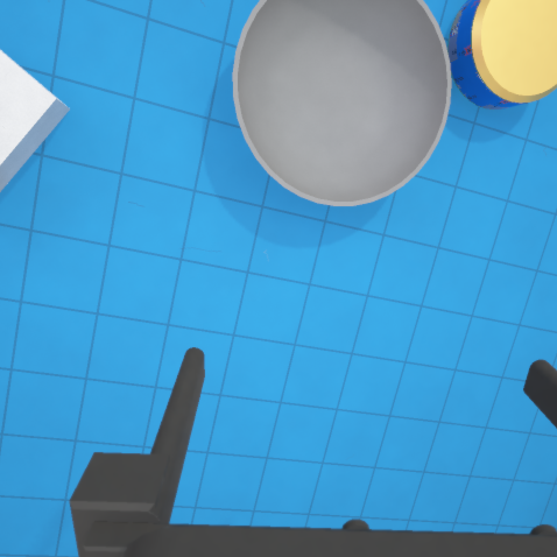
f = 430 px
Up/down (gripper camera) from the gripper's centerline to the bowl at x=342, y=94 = up
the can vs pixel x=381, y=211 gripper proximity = pixel x=381, y=211
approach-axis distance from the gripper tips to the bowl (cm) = 21
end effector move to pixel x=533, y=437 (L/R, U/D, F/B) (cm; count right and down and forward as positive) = (22, 21, 20)
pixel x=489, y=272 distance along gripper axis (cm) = 22
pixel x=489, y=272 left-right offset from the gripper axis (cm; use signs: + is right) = 15
